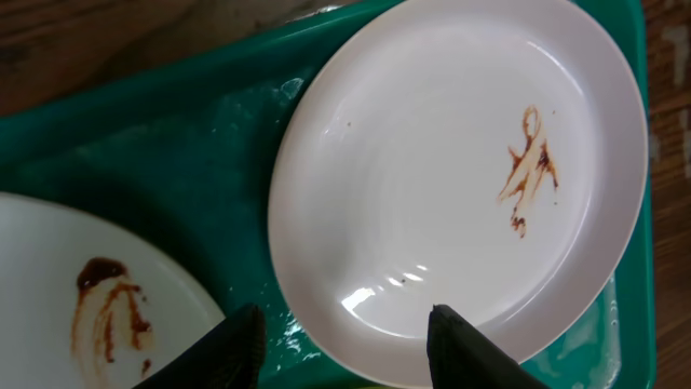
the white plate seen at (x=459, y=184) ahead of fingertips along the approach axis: 86 millimetres
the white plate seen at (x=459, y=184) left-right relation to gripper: Right
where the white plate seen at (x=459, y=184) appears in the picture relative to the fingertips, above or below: Above
